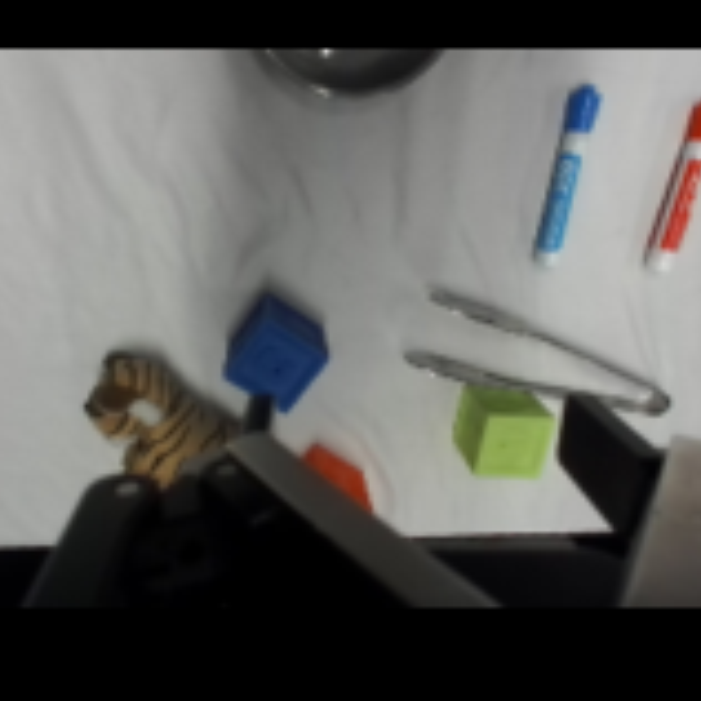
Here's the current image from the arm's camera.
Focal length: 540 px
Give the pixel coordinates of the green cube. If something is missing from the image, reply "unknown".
(503, 432)
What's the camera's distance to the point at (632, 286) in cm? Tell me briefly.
The point at (632, 286) lies at roughly 45.0 centimeters from the camera.
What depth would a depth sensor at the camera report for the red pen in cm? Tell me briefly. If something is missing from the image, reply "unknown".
The z-distance from the camera to the red pen is 40.7 centimeters.
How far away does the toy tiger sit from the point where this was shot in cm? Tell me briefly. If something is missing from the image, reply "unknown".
Looking through the camera, the toy tiger is about 42.3 centimeters away.
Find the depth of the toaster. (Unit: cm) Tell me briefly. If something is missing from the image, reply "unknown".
unknown
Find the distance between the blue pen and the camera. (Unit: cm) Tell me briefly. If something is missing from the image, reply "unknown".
The distance from the camera to the blue pen is 39.6 centimeters.
